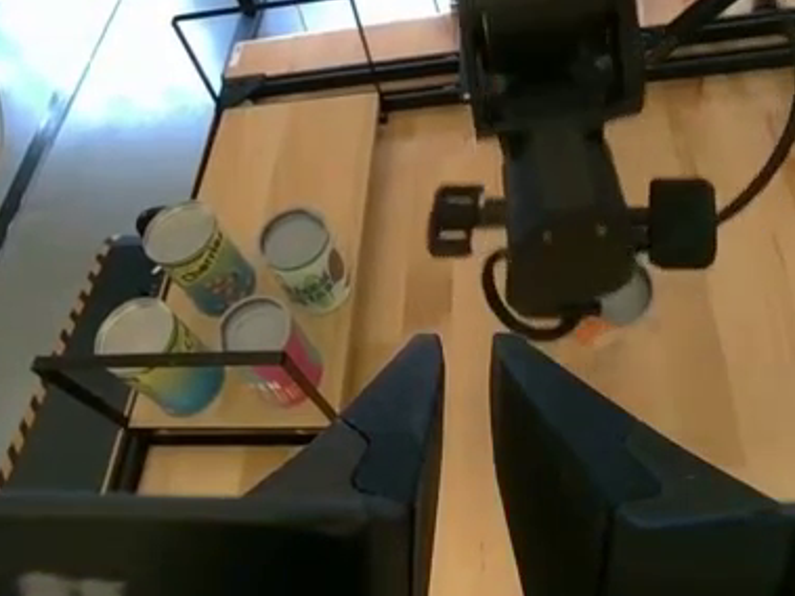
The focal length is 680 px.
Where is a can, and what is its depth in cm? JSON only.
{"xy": [189, 246], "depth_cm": 59.2}
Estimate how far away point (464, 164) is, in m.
0.763
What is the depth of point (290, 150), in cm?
77.4
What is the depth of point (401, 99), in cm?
82.7
